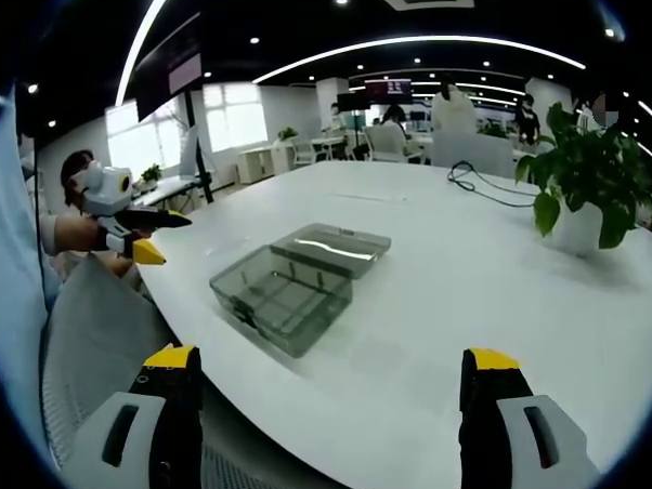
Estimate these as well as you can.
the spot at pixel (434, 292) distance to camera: 27.6 cm
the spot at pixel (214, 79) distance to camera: 366.5 cm
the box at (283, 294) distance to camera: 31.1 cm
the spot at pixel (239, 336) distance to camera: 24.9 cm
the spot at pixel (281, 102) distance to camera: 507.0 cm
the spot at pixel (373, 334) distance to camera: 23.4 cm
